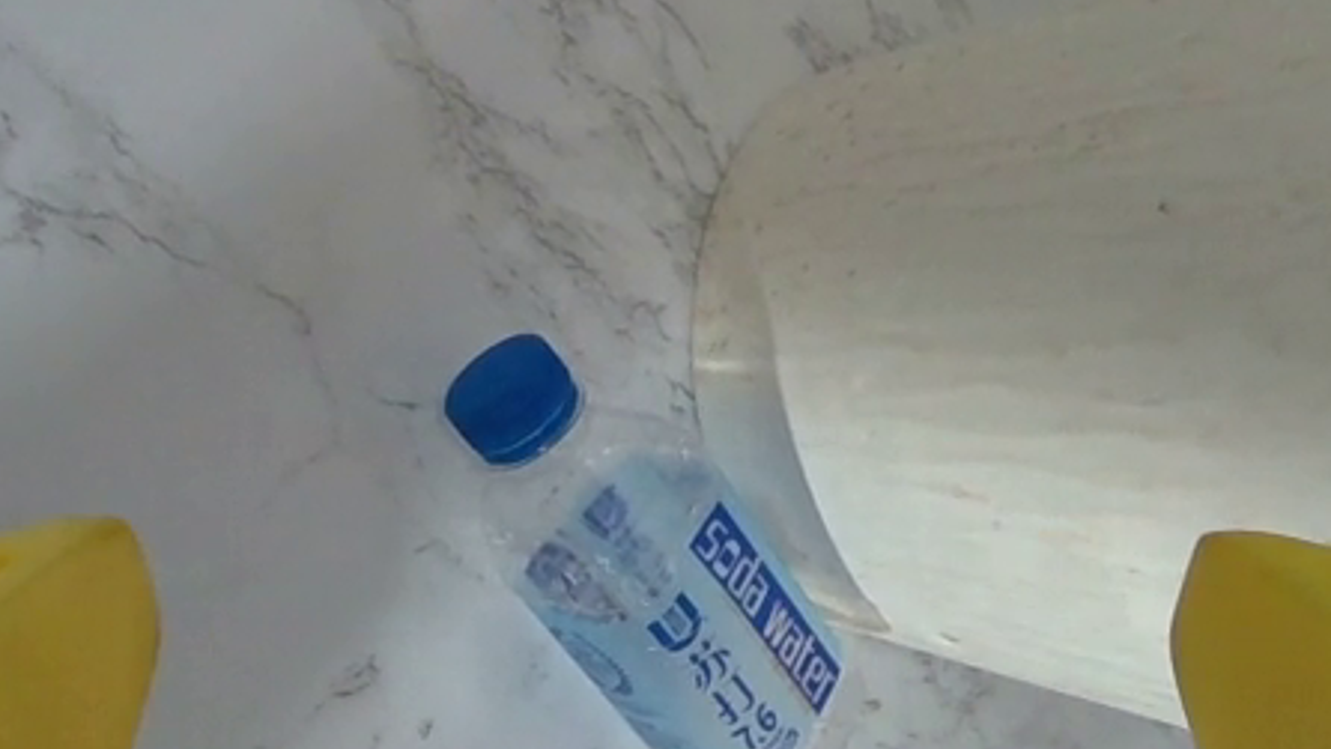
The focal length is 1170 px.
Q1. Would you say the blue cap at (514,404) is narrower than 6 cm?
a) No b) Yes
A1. b)

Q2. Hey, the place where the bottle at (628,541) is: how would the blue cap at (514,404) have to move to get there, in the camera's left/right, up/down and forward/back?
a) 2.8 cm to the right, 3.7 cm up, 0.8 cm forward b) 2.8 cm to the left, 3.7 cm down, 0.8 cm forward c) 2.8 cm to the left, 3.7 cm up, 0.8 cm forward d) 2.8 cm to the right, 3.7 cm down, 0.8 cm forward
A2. d)

